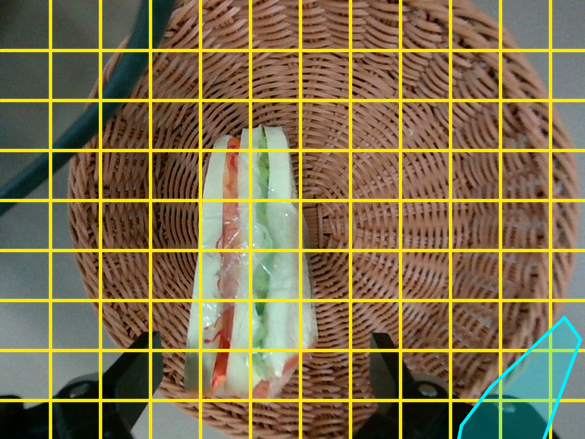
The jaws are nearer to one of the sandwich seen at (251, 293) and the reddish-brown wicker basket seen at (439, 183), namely the sandwich.
